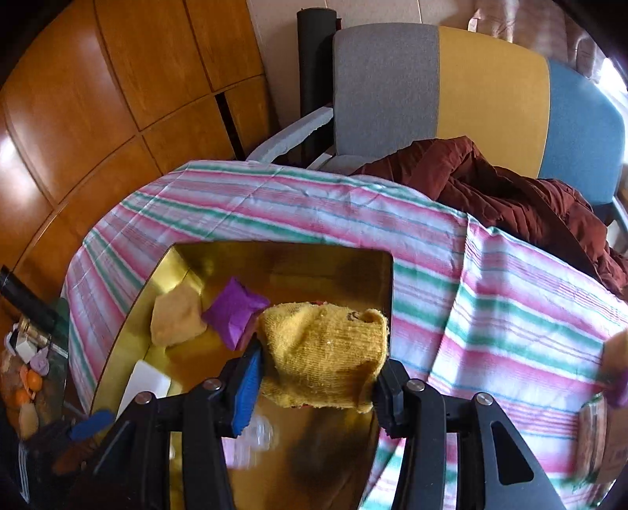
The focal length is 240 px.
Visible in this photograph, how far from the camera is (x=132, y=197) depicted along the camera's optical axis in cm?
57.1

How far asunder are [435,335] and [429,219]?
0.17 m

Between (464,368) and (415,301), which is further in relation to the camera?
(415,301)

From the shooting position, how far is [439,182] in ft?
1.22

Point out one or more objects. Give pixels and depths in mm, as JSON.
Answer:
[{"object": "yellow sock", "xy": [326, 353], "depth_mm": 92}]

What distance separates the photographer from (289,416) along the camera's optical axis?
0.616ft

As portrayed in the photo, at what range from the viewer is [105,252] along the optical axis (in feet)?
1.43

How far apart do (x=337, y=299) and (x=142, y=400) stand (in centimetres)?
21.0

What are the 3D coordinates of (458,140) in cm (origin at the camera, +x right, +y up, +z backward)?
(28.5, 26.3, -35.3)

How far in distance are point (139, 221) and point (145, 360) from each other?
39.2 cm

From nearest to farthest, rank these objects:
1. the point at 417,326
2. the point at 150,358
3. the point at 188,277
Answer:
the point at 417,326
the point at 150,358
the point at 188,277

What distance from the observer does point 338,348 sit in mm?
92

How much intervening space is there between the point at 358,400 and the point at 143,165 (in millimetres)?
973

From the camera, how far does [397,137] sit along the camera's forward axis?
699 millimetres

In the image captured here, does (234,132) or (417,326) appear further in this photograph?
(234,132)

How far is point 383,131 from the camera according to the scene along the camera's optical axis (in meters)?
0.71

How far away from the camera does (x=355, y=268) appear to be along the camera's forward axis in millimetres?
236

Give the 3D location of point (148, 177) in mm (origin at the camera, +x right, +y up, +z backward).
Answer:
(-617, 369, -704)
